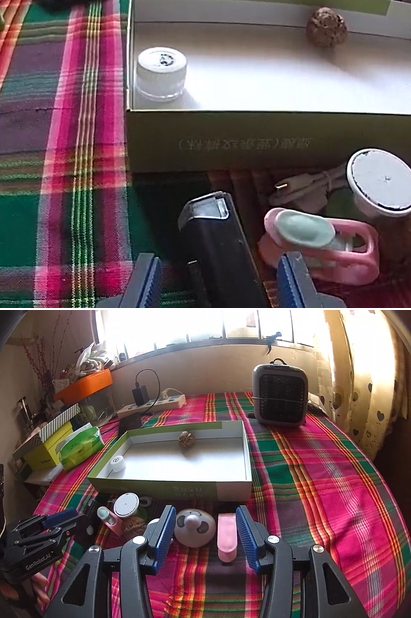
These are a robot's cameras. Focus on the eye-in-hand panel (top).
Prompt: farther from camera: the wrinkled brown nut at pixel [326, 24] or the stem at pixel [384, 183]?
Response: Farther: the wrinkled brown nut

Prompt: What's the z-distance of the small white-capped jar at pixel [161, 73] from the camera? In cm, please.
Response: Roughly 19.7 cm from the viewpoint.

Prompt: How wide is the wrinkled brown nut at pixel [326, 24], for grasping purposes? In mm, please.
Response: Close to 29 mm.

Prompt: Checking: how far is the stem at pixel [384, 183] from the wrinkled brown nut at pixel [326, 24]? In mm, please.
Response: It comes to 151 mm.

